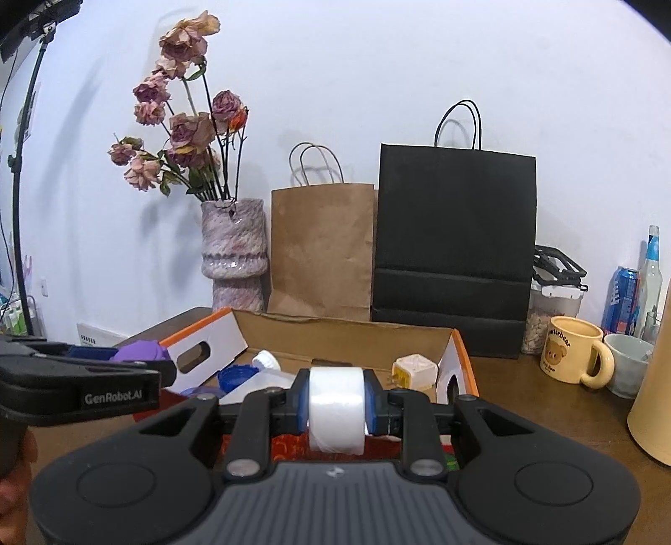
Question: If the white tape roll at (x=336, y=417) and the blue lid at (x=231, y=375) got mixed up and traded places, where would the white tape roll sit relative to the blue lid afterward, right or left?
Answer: Left

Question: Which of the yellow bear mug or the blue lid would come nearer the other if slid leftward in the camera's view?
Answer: The yellow bear mug

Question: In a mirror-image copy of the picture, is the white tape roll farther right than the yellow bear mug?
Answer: Yes

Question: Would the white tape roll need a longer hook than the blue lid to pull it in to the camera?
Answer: No

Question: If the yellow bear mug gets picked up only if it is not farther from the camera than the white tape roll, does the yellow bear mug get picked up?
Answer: No

